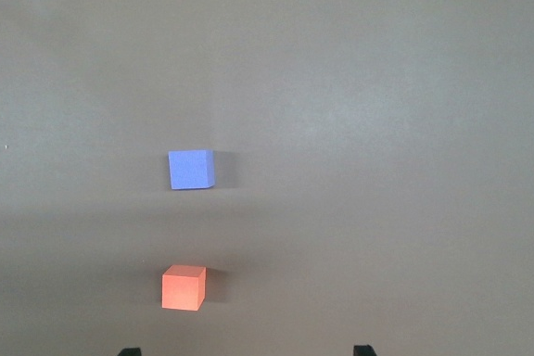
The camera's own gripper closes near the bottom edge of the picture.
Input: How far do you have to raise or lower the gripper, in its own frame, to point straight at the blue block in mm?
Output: up by 99 mm
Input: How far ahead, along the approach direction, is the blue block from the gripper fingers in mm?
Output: roughly 417 mm
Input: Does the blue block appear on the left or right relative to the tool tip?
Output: left
